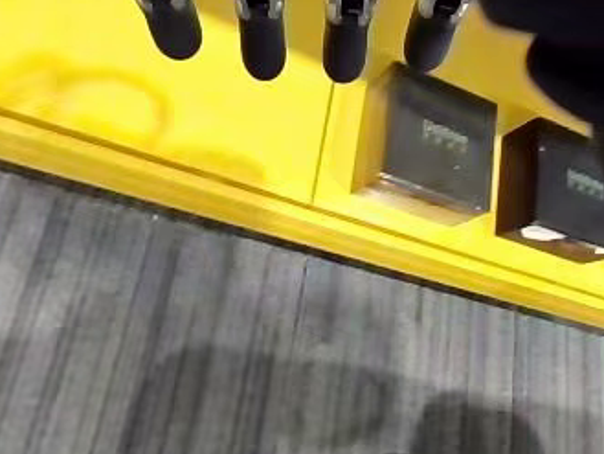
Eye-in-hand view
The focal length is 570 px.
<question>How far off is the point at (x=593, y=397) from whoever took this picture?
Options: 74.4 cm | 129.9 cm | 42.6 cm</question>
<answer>74.4 cm</answer>
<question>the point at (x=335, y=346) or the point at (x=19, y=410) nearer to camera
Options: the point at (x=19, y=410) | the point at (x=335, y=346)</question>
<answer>the point at (x=19, y=410)</answer>
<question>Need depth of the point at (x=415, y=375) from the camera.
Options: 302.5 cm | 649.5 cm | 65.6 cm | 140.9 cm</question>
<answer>65.6 cm</answer>
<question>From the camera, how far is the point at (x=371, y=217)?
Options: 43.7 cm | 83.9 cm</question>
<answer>43.7 cm</answer>
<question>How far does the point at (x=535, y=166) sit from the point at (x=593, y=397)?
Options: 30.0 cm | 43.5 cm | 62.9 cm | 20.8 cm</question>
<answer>43.5 cm</answer>
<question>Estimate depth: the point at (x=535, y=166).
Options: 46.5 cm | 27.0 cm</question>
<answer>46.5 cm</answer>
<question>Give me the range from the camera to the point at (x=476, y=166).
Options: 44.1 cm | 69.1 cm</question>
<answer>44.1 cm</answer>
